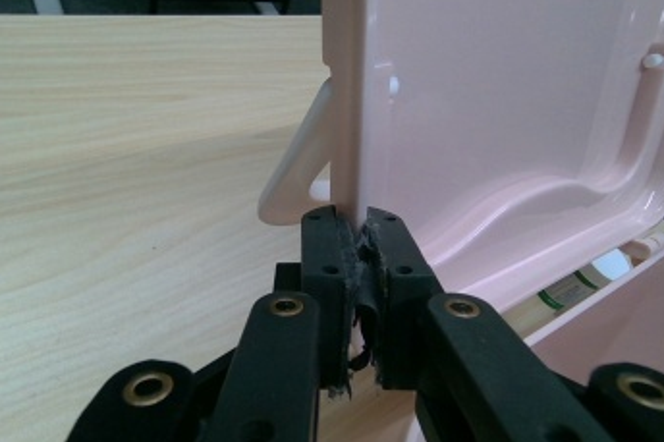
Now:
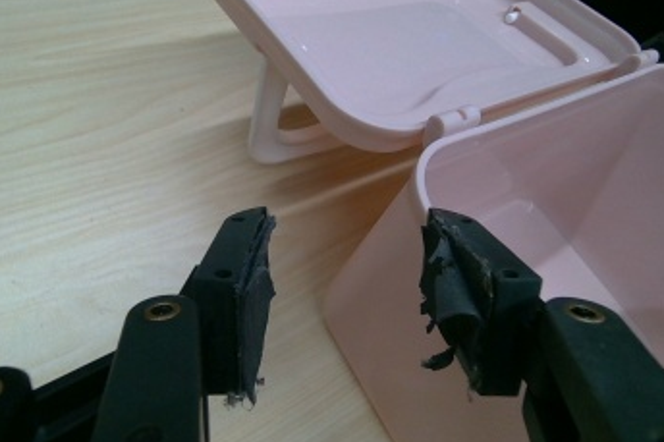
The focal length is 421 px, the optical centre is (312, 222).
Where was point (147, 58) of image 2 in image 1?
[123, 186]
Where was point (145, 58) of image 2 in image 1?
[121, 186]
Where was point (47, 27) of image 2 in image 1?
[17, 152]
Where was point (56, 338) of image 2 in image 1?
out of view
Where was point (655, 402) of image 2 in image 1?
on the gripper
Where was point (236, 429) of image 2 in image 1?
out of view
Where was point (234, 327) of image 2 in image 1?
on the gripper
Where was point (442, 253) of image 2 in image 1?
on the gripper
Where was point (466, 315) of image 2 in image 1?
on the gripper
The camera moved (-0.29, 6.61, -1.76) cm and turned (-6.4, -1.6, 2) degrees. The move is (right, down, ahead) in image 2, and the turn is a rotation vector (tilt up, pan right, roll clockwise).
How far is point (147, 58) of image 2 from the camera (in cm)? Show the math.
Same point in image 1: (123, 186)
Lens distortion: small
Corrected for the turn = (123, 186) rotated by (6.4, 1.6, -2) degrees = (132, 145)
Parallax in y = 145 − 58 = 87 px
Pixels from centre = 145 − 222 = -77 px
Depth = (focal length × move down − pixels from centre × move ahead) ÷ parallax = (421 × 6.61 − (-77) × (-1.76)) ÷ 87 = (2782.81 − 135.52) ÷ 87 = 2647.29 ÷ 87 = 30.4 cm
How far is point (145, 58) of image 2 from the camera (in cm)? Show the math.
Same point in image 1: (121, 186)
Lens distortion: small
Corrected for the turn = (121, 186) rotated by (6.4, 1.6, -2) degrees = (130, 145)
Parallax in y = 145 − 58 = 87 px
Pixels from centre = 145 − 222 = -77 px
Depth = (focal length × move down − pixels from centre × move ahead) ÷ parallax = (421 × 6.61 − (-77) × (-1.76)) ÷ 87 = (2782.81 − 135.52) ÷ 87 = 2647.29 ÷ 87 = 30.4 cm
